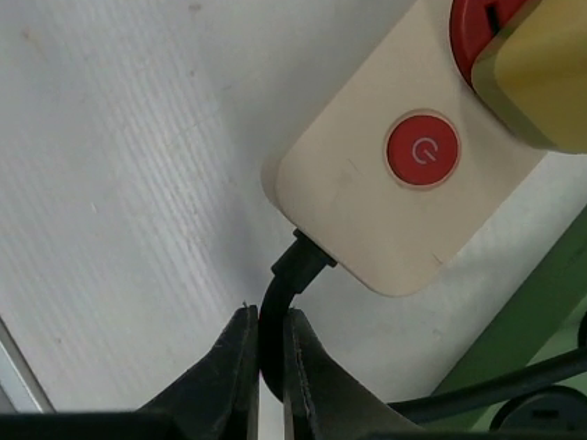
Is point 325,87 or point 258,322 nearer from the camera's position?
point 258,322

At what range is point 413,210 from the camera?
0.14m

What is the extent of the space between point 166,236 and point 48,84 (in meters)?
0.06

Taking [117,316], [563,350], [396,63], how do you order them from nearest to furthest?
[396,63]
[563,350]
[117,316]

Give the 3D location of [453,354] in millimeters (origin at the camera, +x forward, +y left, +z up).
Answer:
(205, -60, -51)

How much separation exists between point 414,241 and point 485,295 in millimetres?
76

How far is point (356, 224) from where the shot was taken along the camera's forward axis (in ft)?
0.44

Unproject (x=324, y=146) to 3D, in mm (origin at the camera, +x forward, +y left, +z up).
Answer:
(130, -7, 17)

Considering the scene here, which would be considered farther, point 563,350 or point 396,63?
point 563,350

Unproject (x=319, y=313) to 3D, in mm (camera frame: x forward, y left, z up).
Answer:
(198, -9, -34)

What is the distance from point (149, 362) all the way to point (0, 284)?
0.06 m

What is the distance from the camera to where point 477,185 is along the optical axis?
0.451 ft

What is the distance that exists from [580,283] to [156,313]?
142 mm

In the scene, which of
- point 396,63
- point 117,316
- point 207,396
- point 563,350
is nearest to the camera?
point 207,396

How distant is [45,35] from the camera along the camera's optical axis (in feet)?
0.55

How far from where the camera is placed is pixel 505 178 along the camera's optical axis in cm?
13.9

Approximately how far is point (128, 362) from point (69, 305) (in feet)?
0.10

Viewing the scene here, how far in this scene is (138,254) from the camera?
0.19 meters

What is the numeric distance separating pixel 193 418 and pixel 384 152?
0.08 metres

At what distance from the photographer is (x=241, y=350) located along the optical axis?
0.11 metres

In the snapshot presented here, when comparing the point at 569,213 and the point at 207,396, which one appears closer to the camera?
the point at 207,396

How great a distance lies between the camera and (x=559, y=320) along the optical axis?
0.17 m

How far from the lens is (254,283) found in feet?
0.63
